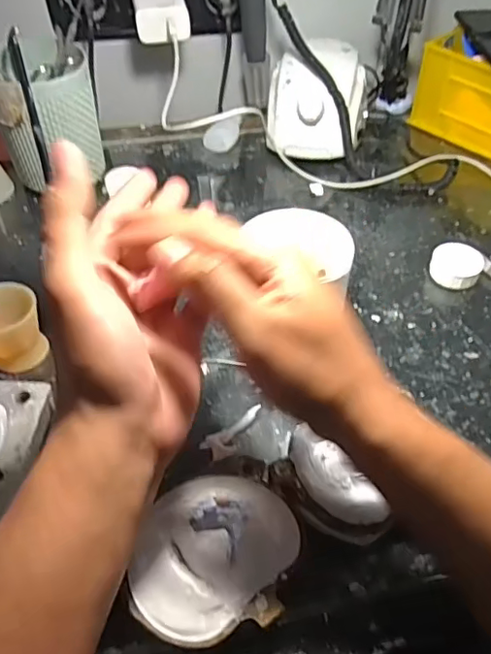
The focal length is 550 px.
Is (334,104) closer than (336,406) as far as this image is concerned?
No

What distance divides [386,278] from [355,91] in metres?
0.240

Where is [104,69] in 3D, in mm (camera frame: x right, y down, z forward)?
(-159, -287, 704)

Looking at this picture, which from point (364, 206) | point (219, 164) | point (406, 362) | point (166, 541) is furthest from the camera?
point (219, 164)

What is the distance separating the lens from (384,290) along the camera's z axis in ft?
1.663

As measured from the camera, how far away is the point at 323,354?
0.792 feet

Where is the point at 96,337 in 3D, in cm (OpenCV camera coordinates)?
(-6.3, 0.6, 23.9)

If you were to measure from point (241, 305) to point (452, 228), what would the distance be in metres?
0.411

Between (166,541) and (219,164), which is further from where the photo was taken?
(219,164)

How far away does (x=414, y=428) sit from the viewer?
0.241 meters

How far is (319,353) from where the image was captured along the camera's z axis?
241mm

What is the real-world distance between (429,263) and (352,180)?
0.174 metres

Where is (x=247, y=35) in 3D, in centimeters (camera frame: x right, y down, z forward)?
(0.5, -30.6, 65.8)

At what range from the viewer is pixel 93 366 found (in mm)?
236

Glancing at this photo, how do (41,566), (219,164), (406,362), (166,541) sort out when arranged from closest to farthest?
(41,566)
(166,541)
(406,362)
(219,164)

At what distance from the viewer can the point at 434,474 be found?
0.782 ft

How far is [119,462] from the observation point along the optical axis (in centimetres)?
24.0

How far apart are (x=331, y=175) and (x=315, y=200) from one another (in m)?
0.059

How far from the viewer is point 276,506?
0.313 m

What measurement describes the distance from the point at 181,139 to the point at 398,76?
270 millimetres

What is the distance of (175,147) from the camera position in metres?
0.681

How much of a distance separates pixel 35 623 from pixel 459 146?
67.0 centimetres

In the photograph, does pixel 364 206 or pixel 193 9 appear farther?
pixel 193 9
